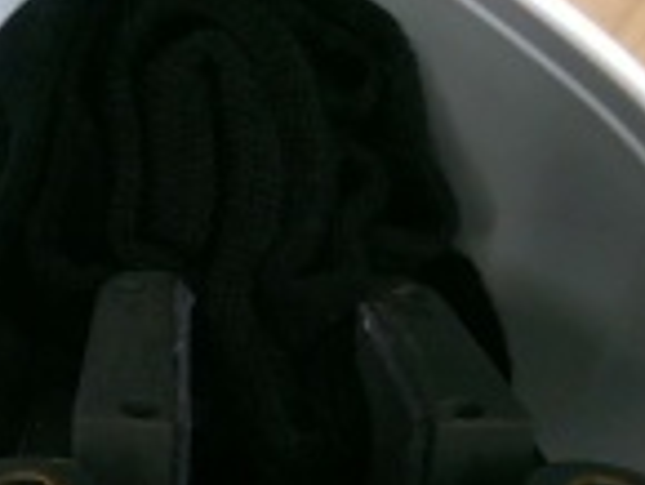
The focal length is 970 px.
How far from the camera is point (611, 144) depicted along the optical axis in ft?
0.301

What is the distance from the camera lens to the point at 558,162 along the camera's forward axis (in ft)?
0.323

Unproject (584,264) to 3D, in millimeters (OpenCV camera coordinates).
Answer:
(27, 3, 105)

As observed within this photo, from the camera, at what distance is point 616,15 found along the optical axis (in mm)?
178

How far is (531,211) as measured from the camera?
98 millimetres

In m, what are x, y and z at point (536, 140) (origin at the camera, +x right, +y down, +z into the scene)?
(0.020, -0.010, 0.099)

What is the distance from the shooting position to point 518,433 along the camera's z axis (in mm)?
76

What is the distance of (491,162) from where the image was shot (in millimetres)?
96

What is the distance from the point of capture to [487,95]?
98mm

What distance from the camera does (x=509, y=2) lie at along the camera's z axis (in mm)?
87

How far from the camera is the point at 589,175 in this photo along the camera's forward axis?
0.317ft
